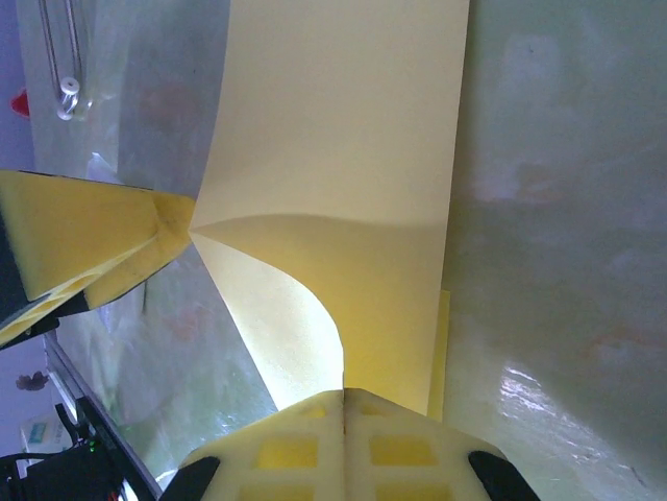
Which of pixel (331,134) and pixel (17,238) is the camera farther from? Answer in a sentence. Between pixel (331,134) and pixel (17,238), the more distant from the lens is pixel (331,134).
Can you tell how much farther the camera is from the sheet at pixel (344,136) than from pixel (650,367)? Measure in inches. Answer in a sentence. Behind pixel (650,367), at a greater camera distance, sits the sheet at pixel (344,136), by 1.9 inches.
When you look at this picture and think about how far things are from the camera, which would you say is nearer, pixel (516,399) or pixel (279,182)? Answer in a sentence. Out of pixel (516,399) and pixel (279,182), closest to the camera is pixel (516,399).
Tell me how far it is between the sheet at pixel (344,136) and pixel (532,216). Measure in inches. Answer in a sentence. The straight-line distance between the sheet at pixel (344,136) and pixel (532,216) is 2.5 inches.
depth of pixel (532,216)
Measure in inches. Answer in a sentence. Pixel (532,216) sits 3.7 inches from the camera.
